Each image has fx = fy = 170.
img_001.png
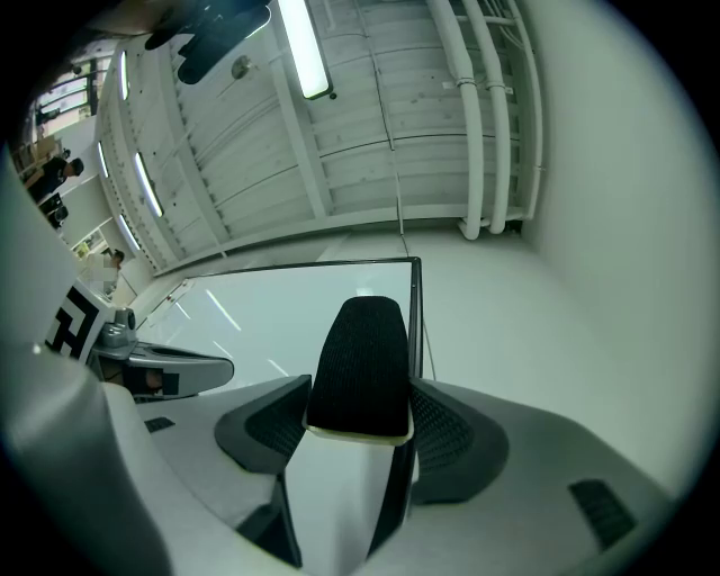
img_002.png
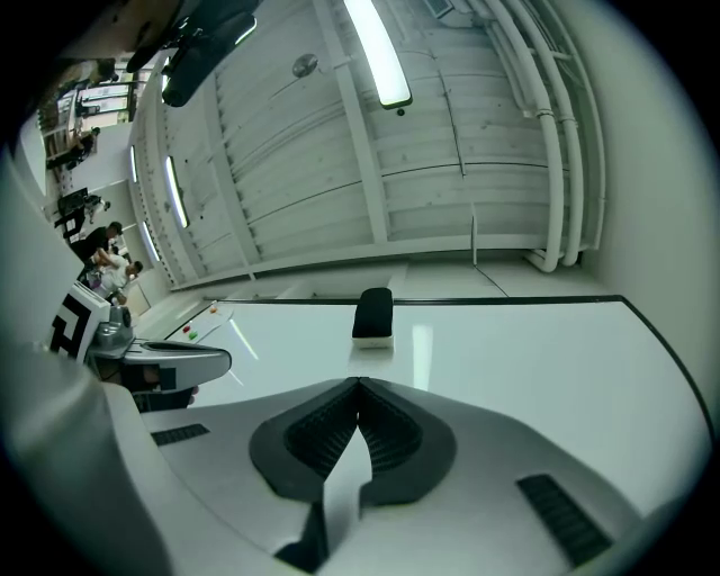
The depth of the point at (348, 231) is 150 centimetres.
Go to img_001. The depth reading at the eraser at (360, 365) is 10 centimetres.
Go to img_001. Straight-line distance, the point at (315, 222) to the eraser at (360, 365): 154 centimetres.
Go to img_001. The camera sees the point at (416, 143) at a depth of 100 centimetres.
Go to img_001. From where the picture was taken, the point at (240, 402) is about 6 centimetres away.
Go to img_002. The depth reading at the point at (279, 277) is 176 centimetres.
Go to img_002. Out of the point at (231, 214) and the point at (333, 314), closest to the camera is the point at (333, 314).
